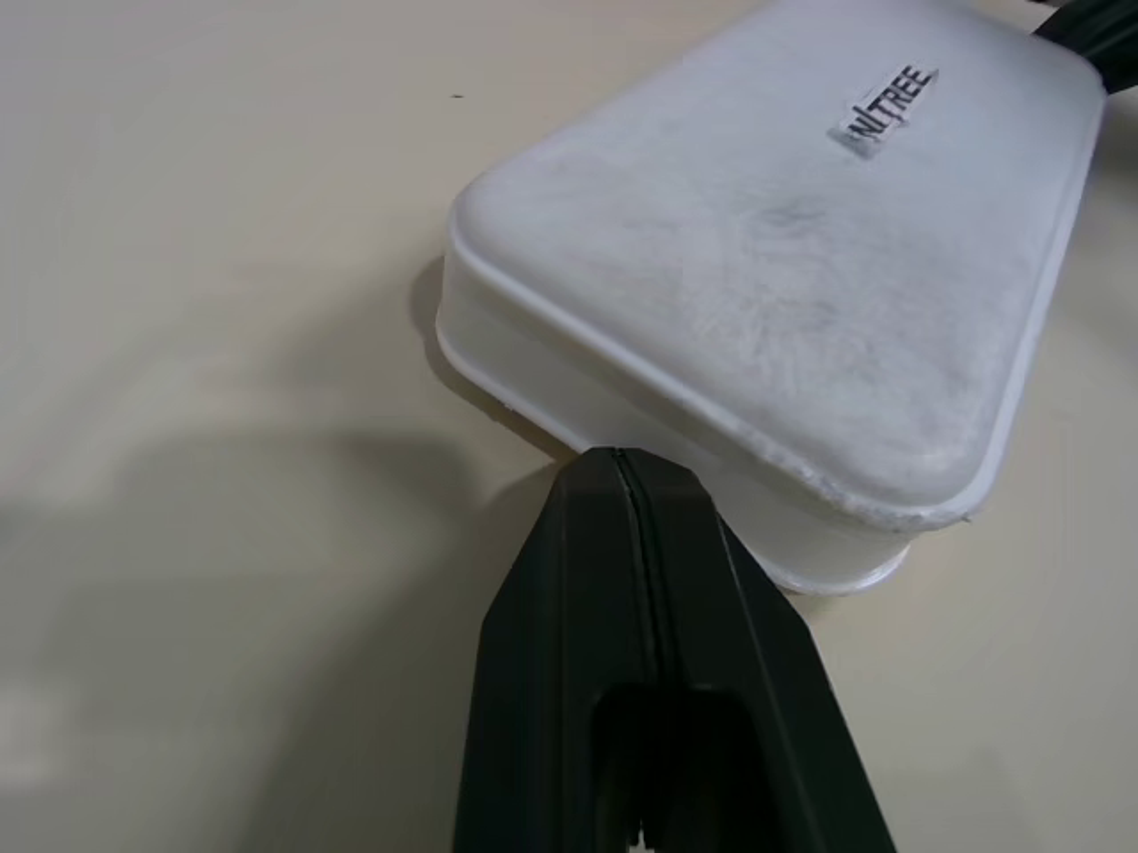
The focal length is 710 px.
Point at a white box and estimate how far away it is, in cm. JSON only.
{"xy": [772, 274], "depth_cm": 10.0}
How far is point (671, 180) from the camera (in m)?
0.111
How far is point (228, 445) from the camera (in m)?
0.111
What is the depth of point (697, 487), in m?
0.074
